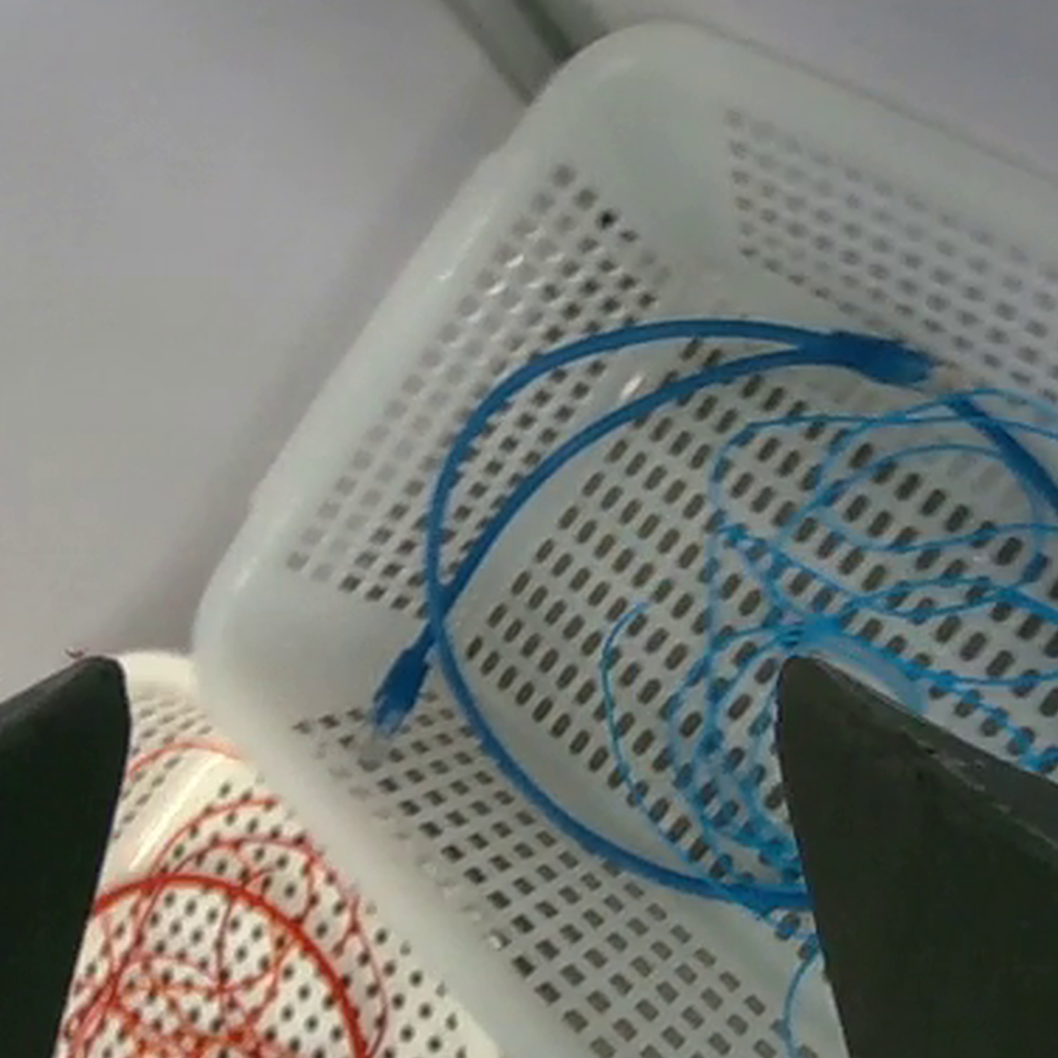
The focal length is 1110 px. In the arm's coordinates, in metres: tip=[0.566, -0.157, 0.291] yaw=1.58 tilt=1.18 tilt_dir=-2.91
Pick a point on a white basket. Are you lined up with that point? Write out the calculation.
White basket: pixel (687, 178)
Spot straight below the gripper: (818, 760)
Gap right in the picture ≈ -0.018 m
Gap up in the picture ≈ 0.190 m
Picture right, in the arm's axes = (cos(yaw), sin(yaw)) = (cos(1.58), sin(1.58)) = (-0.009, 1.000)
Picture up, in the arm's axes = (-sin(yaw), cos(yaw)) = (-1.000, -0.009)
Move = gap right * picture right + gap up * picture up = -0.018 * (-0.009, 1.000) + 0.190 * (-1.000, -0.009) = (-0.190, -0.020) m
Goal = tip + move = (0.566, -0.157) + (-0.190, -0.020) = (0.376, -0.177) m
Distance to move = sqrt((-0.190)^2 + (-0.020)^2) = 0.191 m
Lined up (within 0.02 m)? 0.191 >= 0.02, so no
